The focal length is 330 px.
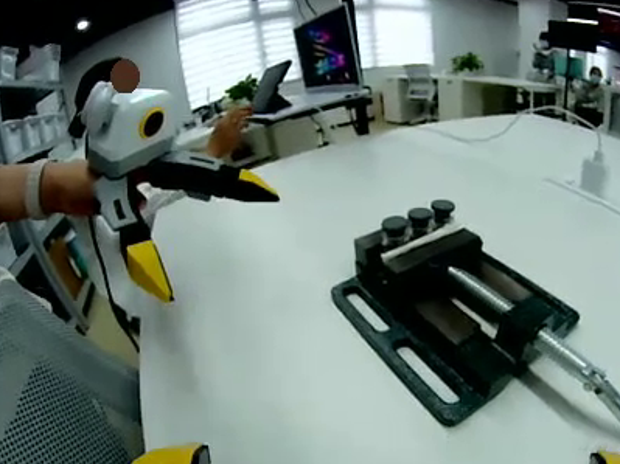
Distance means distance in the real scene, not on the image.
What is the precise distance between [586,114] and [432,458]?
14.404 ft

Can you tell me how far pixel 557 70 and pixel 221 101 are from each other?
12.692 feet

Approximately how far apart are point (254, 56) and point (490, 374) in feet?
14.413

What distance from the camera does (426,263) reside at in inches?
8.39

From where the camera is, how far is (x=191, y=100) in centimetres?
377.1

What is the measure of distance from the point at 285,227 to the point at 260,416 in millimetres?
256

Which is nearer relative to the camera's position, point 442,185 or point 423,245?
point 423,245

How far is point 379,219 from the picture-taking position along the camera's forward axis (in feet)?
1.227

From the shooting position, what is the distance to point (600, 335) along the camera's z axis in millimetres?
158

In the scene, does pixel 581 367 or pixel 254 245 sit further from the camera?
pixel 254 245

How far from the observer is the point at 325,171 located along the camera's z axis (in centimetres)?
58.3

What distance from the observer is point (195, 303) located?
0.314 meters

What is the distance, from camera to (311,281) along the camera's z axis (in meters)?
0.296

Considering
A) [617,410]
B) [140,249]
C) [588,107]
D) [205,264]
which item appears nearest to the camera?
[617,410]

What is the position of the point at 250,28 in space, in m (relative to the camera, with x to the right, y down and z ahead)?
(-0.897, -2.591, 3.582)

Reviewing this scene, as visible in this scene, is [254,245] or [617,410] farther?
[254,245]

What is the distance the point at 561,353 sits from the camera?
126 millimetres

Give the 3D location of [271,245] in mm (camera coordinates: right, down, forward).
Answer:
(-44, 15, 375)

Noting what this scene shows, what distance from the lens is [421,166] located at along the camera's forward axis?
0.519m

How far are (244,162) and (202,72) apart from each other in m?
1.375

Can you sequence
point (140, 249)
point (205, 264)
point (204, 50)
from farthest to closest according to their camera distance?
point (204, 50) → point (205, 264) → point (140, 249)

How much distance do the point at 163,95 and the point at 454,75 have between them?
13.839 feet

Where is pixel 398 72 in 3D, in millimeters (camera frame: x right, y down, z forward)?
(1069, -2265, 4082)
